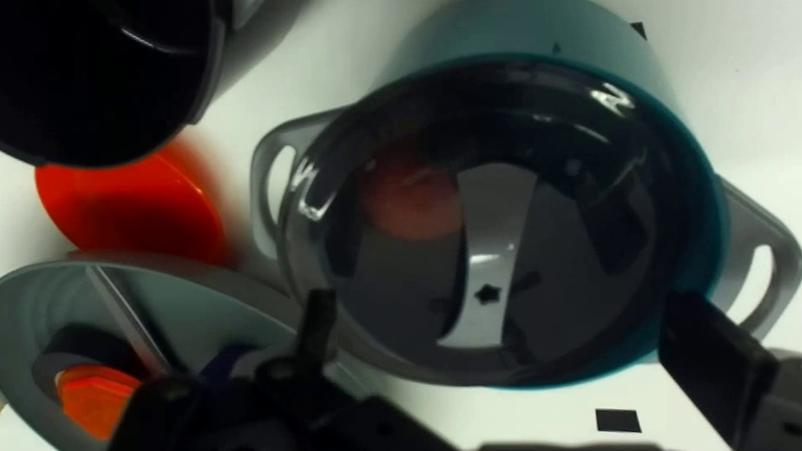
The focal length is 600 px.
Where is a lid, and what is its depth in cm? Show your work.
Location: (506, 216)
Edges: (281, 222), (724, 222)
Size in the image = 724 − 281 = 443 px
Physical size ≈ 11.3 cm
Distance from the camera = focal length × physical size ÷ size in the image = 600 × 11.3 ÷ 443 = 15.3 cm
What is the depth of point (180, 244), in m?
0.290
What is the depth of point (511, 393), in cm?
32.7
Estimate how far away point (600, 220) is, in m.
0.153
